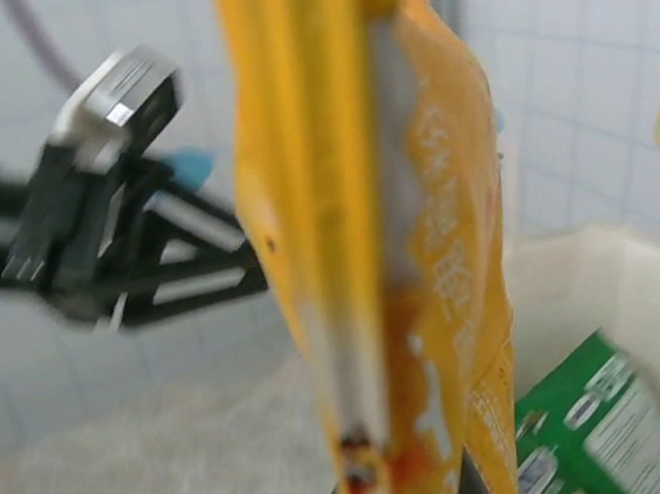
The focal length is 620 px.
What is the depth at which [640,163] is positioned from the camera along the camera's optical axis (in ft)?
2.024

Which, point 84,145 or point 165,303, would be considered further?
point 165,303

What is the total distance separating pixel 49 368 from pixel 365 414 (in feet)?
2.290

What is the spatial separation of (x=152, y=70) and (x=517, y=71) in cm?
52.1

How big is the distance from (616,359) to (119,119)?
29.2cm

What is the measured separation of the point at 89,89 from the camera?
0.306m

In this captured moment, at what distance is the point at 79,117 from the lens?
301 mm

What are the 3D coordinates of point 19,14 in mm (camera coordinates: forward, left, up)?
(546, 266, 200)

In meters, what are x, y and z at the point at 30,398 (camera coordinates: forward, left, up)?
(0.692, 0.311, -0.157)

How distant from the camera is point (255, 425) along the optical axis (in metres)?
0.610

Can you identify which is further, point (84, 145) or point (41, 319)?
point (41, 319)

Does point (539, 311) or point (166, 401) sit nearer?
point (539, 311)

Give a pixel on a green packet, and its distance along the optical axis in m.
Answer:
(624, 456), 0.309 m

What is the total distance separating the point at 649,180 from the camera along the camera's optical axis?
0.616m

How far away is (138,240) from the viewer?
0.279 meters

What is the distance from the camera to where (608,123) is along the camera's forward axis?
0.632 meters

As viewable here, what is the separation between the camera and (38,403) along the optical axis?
2.294ft

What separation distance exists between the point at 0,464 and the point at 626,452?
557 millimetres
